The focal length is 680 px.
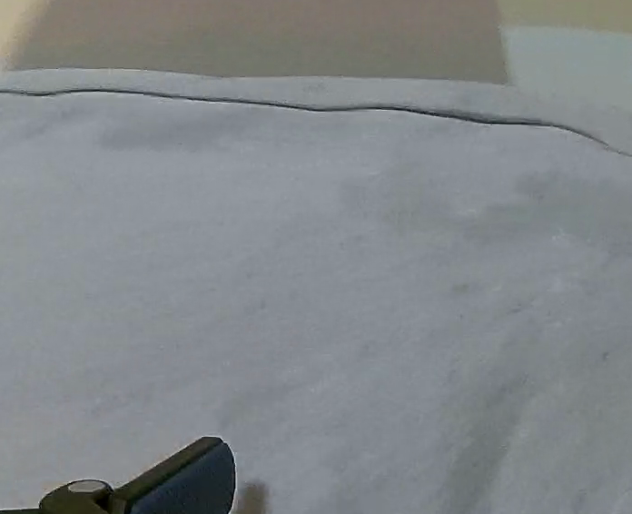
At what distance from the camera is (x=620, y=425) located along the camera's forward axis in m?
0.170

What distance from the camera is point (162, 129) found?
260 millimetres

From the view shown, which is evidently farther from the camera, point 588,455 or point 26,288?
point 26,288

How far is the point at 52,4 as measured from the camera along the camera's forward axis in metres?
0.337

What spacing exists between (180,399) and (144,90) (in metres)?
0.144

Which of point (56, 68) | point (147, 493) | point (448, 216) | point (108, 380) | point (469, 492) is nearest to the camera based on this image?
point (147, 493)

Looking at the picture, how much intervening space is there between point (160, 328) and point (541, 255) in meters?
0.123

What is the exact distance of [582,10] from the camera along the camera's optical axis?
294 mm

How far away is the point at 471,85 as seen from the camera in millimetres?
258

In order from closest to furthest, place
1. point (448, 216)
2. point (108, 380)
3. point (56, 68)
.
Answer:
point (108, 380) → point (448, 216) → point (56, 68)

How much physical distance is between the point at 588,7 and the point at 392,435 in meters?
0.236

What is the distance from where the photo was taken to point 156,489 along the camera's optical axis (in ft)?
0.356

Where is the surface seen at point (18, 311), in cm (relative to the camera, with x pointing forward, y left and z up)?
(21.5, 10.3, -1.7)

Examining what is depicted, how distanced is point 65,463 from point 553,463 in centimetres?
13.8

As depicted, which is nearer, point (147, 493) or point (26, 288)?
point (147, 493)

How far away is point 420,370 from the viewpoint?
0.617 ft

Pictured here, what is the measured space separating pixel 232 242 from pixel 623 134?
0.499 ft

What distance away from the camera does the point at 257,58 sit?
283 mm

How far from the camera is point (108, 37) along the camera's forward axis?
307 millimetres

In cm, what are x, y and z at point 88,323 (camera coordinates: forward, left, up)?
(20.9, 7.4, -2.0)

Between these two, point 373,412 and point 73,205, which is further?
point 73,205

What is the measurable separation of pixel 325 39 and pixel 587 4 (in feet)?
0.429

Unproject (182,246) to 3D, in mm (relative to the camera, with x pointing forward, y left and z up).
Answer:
(224, 45, 4)
